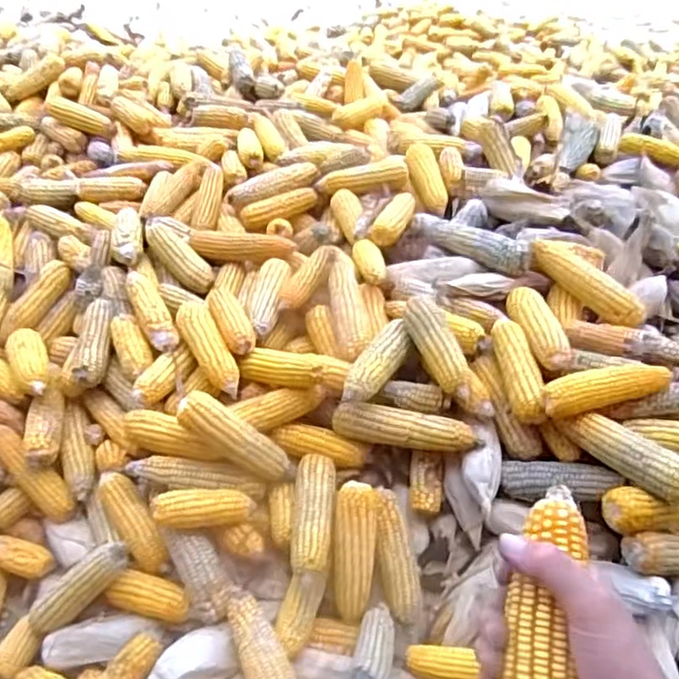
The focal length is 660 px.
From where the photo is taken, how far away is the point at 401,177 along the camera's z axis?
4.123 feet

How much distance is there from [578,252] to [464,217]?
239 mm

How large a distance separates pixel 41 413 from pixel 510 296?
0.72 metres

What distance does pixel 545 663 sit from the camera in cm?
35.7

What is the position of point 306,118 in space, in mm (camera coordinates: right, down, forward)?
(-74, -492, 1478)

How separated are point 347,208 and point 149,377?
1.698 ft

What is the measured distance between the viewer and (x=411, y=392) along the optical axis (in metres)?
0.92

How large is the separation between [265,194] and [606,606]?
3.471 feet

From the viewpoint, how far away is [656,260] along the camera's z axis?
105.7 centimetres

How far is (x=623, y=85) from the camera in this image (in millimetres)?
2319

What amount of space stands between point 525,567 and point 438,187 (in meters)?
1.01

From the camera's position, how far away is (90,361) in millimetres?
1000

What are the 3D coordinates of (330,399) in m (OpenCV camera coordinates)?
(-0.013, 0.085, 0.939)

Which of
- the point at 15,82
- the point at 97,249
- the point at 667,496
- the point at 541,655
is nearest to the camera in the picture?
the point at 541,655

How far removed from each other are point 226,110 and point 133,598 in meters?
1.12

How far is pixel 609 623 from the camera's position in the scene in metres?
0.34

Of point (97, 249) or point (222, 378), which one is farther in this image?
point (97, 249)

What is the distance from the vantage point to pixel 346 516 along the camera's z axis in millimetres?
852

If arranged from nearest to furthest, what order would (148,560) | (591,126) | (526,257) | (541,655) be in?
1. (541,655)
2. (148,560)
3. (526,257)
4. (591,126)

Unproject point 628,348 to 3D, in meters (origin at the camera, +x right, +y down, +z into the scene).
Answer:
(0.398, 0.013, 0.915)

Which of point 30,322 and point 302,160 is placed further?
point 302,160

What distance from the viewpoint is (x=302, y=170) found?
4.318 ft

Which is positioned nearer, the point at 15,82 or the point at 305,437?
the point at 305,437
